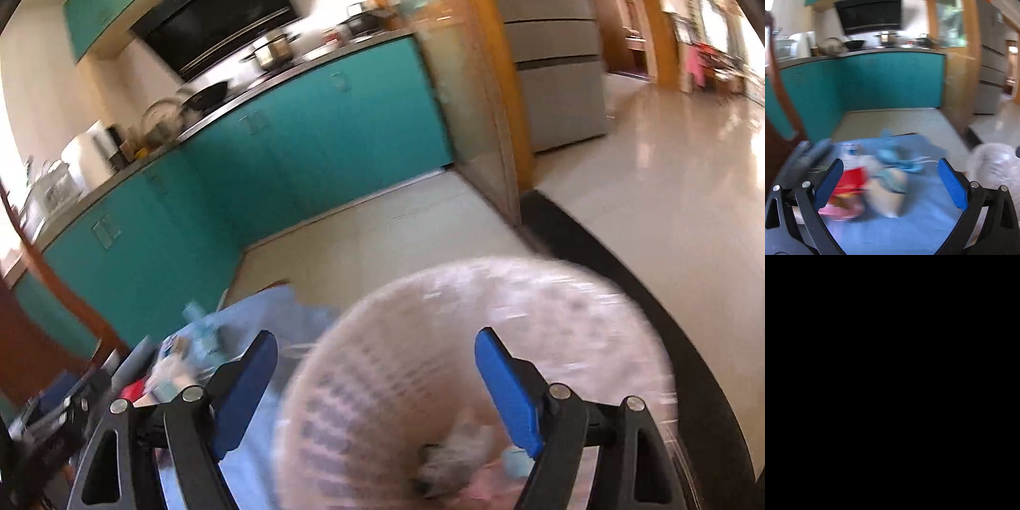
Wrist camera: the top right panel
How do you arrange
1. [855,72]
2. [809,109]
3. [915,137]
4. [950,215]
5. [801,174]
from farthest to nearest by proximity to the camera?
[855,72], [809,109], [915,137], [801,174], [950,215]

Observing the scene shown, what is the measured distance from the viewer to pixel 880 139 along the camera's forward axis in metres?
0.37

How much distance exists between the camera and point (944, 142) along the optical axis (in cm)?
100.6

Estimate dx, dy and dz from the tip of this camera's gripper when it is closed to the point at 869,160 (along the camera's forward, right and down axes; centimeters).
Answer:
(12.8, -4.8, 4.0)

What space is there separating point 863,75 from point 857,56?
0.800ft

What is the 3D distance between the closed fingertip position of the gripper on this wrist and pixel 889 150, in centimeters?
16.8

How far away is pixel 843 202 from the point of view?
15.8 cm

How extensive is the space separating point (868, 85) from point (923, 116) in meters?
0.76

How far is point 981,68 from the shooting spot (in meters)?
1.04

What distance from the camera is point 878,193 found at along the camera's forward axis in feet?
0.61

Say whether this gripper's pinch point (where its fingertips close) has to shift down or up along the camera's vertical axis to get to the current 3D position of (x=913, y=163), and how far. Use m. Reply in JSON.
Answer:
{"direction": "down", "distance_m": 0.041}

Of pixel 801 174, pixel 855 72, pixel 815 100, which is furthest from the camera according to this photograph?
pixel 855 72

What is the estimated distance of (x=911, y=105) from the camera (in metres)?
1.51

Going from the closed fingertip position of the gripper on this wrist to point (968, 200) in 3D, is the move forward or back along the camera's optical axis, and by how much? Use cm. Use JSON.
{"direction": "back", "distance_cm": 7.5}

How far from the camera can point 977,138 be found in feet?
3.28

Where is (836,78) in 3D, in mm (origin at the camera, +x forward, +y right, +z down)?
(1186, -632, -558)

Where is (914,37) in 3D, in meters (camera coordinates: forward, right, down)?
(1.430, 0.350, -1.368)

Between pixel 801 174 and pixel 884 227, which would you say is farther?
pixel 801 174

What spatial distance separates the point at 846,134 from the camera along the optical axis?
45.09 inches

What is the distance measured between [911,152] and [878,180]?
141 mm

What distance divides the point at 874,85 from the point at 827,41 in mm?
968

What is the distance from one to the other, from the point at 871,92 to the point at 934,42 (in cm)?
112.4

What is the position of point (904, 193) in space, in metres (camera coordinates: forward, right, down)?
(0.223, 0.026, 0.138)

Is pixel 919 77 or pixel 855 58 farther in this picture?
pixel 919 77

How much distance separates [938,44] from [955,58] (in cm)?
50.6

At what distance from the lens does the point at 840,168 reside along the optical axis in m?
0.10

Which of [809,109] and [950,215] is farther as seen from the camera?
[809,109]
